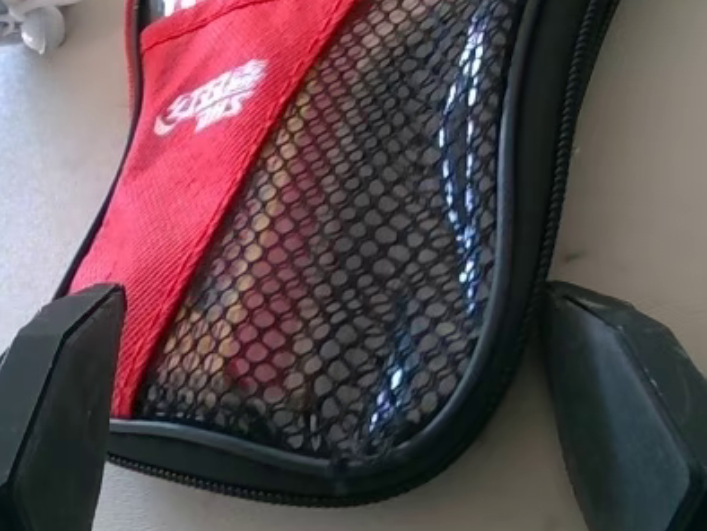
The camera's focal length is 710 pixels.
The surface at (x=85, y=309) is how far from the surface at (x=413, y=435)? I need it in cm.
Approx. 5 centimetres

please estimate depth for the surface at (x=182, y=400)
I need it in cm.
Approx. 13 centimetres

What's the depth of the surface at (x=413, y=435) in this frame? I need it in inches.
Approx. 4 inches

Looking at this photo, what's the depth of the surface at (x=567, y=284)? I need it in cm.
Approx. 12 centimetres

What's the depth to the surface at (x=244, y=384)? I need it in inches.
Approx. 5 inches

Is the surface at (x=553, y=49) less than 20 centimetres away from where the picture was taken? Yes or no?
Yes

